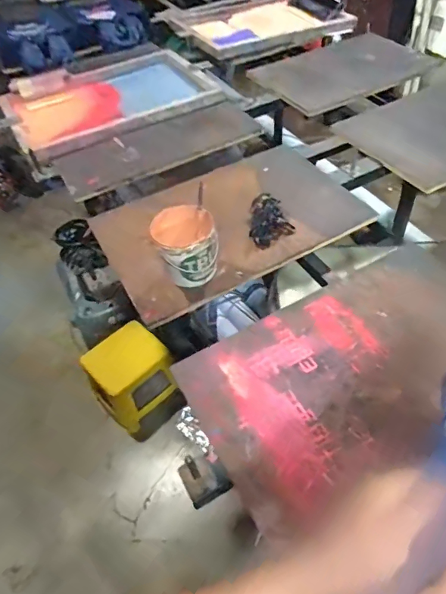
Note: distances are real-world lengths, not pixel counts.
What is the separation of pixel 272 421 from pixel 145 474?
109.4 centimetres

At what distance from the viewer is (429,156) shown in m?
1.47

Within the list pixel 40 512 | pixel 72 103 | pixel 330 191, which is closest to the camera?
pixel 330 191

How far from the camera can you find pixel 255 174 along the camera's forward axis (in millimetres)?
1265

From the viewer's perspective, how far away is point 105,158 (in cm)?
144.0

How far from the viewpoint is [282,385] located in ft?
2.43

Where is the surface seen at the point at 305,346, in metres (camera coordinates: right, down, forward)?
(0.157, 0.093, 0.797)

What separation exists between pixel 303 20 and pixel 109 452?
228.1 cm

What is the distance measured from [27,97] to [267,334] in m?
1.42

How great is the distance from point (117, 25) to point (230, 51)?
0.75 meters

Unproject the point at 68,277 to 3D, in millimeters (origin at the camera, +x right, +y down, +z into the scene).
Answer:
(-717, -88, 2070)

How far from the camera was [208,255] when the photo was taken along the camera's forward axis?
0.88 meters

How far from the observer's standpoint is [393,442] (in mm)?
665

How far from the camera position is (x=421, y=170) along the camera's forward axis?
4.712 feet

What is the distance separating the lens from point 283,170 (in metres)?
1.12

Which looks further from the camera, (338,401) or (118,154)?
(118,154)

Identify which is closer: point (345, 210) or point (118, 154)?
point (345, 210)

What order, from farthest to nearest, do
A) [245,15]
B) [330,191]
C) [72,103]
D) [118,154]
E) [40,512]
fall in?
[245,15] > [40,512] > [72,103] > [118,154] > [330,191]

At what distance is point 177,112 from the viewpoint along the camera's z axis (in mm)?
1509

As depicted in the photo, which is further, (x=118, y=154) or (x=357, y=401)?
(x=118, y=154)

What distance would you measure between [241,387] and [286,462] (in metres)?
0.14

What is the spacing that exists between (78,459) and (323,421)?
1.56m

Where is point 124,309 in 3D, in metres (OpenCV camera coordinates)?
(-0.400, 0.053, 1.791)
